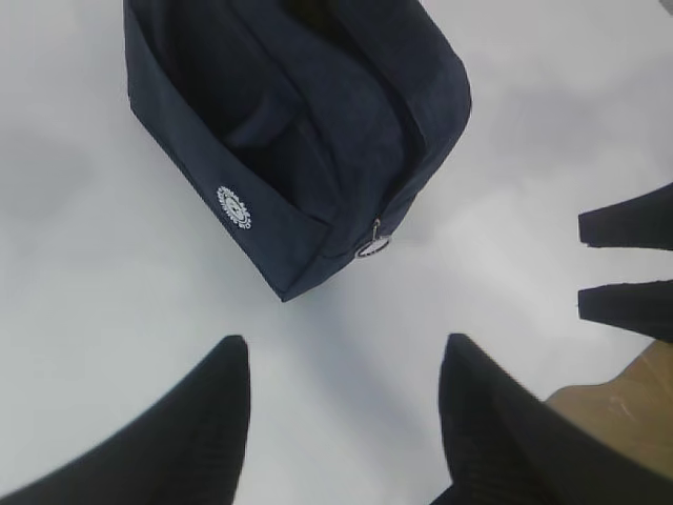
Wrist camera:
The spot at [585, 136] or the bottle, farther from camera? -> I can't tell, because I don't see any bottle.
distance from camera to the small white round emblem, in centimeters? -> Close to 32.3 centimetres.
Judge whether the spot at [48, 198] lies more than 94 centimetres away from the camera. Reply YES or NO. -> NO
